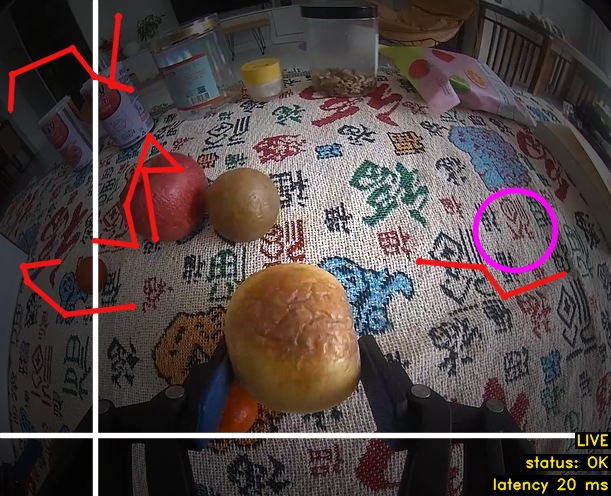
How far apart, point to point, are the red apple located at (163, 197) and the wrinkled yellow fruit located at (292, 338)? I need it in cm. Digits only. 12.3
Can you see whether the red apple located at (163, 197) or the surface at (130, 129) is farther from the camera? surface at (130, 129)
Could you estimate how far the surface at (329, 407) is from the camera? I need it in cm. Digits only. 8.8
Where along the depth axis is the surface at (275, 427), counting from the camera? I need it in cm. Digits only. 11.6
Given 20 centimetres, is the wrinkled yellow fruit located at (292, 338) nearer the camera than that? Yep
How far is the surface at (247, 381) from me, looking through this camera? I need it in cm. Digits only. 8.9
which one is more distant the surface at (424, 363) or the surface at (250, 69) surface at (250, 69)
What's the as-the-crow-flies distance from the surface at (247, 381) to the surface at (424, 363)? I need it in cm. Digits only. 9.6
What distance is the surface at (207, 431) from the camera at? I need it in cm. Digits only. 6.3
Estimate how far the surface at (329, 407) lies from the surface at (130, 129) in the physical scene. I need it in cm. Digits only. 36.5
